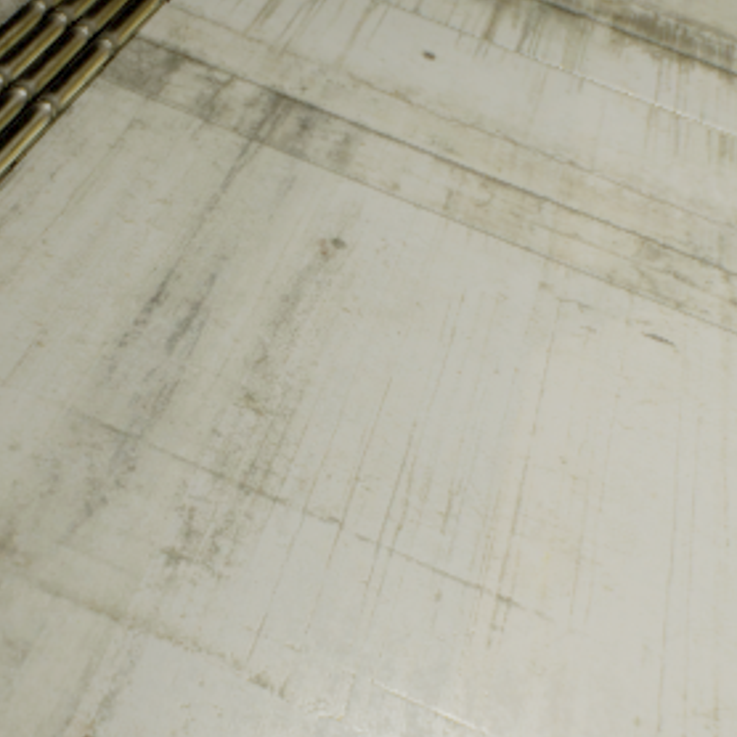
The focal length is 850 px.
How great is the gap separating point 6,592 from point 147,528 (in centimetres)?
33

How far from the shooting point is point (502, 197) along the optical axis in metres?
2.90

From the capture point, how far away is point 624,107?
3453 mm

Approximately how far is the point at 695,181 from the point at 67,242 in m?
2.25

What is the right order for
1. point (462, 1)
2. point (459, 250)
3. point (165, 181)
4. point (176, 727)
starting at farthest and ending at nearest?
point (462, 1) → point (459, 250) → point (165, 181) → point (176, 727)

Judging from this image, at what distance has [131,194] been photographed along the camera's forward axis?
2.43 m

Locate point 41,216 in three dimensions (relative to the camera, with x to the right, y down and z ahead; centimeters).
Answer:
(-92, -43, 228)

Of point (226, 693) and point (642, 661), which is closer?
point (226, 693)

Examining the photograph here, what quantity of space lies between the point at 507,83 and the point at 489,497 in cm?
184

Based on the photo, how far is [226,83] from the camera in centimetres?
287

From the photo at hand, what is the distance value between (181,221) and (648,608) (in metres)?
1.59

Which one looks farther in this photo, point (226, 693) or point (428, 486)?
point (428, 486)

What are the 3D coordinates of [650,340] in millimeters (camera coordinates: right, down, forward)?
(816, -78, 2684)

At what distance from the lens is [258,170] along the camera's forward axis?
264 centimetres

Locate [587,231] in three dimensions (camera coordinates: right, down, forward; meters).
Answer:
(0.69, -0.44, 2.92)

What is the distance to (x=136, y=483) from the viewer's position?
6.18ft

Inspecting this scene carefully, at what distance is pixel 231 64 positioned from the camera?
2.94 m

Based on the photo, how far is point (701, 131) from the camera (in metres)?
3.50

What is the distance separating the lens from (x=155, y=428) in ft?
6.52

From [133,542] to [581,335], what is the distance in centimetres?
147

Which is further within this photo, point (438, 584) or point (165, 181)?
point (165, 181)

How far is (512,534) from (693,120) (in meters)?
2.15

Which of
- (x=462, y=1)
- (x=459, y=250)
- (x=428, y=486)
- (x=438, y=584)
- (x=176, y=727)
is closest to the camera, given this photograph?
(x=176, y=727)
